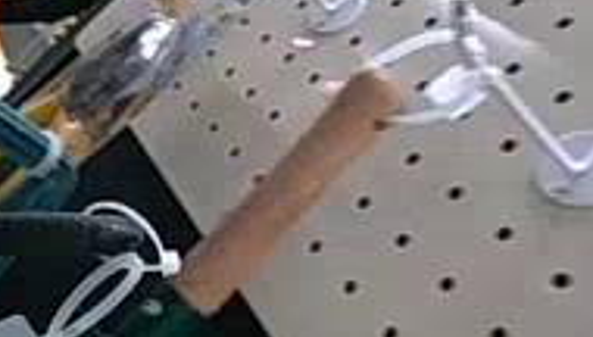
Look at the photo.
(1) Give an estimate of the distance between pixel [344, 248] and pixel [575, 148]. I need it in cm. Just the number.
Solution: 10.0
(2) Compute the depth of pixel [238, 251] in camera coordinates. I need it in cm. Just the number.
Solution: 20.7
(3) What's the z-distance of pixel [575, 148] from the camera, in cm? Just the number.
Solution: 27.0
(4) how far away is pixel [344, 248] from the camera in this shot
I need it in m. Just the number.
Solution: 0.300
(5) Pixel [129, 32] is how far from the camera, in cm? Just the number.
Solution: 33.7
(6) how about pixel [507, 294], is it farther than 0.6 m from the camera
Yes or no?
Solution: No.
